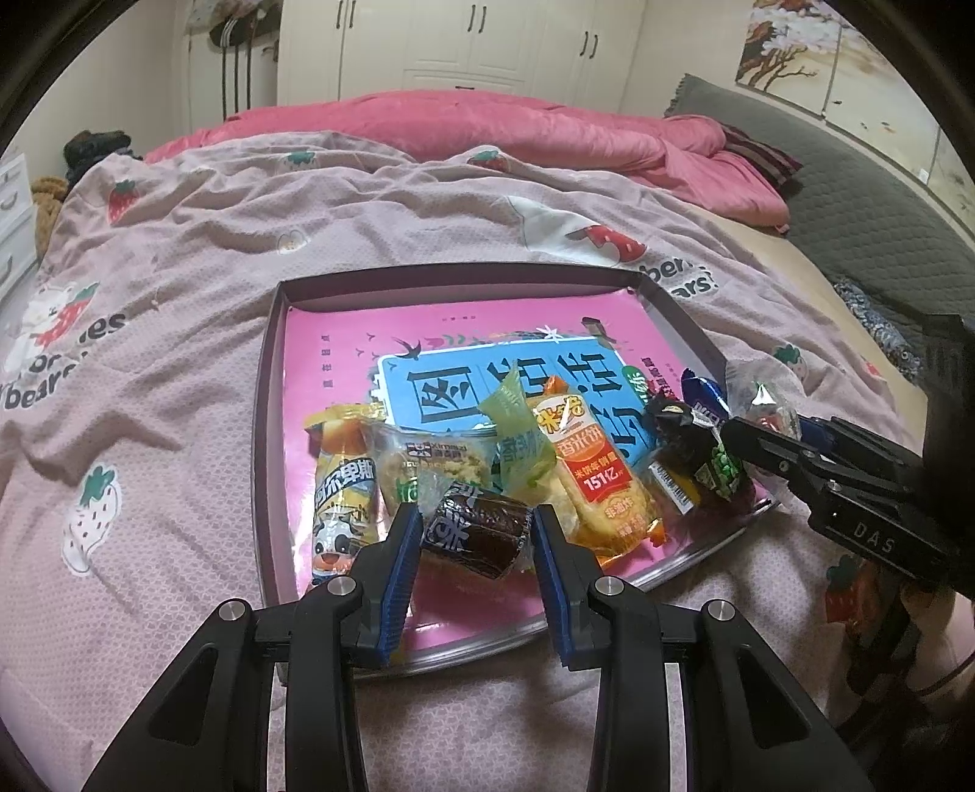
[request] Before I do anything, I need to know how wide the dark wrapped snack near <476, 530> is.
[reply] ~2.8 cm
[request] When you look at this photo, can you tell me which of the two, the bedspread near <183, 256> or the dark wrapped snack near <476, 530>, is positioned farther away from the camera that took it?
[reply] The bedspread
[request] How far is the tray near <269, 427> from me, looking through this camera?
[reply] ~15.7 cm
